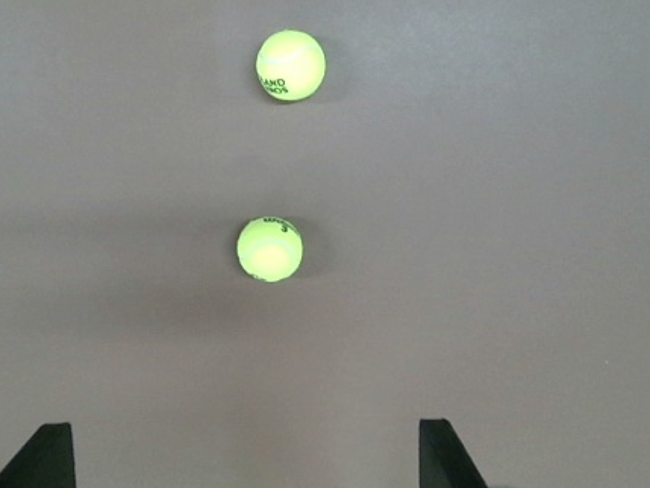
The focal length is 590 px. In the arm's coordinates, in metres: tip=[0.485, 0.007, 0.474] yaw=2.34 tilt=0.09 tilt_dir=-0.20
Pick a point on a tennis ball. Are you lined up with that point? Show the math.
Tennis ball: at (290, 64)
Where the gripper would land: (302, 199)
Error right in the picture: about -0.008 m
Error up in the picture: about 0.137 m
Picture right, in the arm's axes = (cos(yaw), sin(yaw)) = (cos(2.34), sin(2.34)) = (-0.696, 0.718)
Picture up, in the arm's axes = (-sin(yaw), cos(yaw)) = (-0.718, -0.696)
Move = error right * picture right + error up * picture up = -0.008 * (-0.696, 0.718) + 0.137 * (-0.718, -0.696) = (-0.093, -0.101) m
Goal = tip + move = (0.485, 0.007) + (-0.093, -0.101) = (0.392, -0.094) m
Distance to move = sqrt((-0.093)^2 + (-0.101)^2) = 0.137 m
Lined up (within 0.02 m)? 0.137 >= 0.02, so no
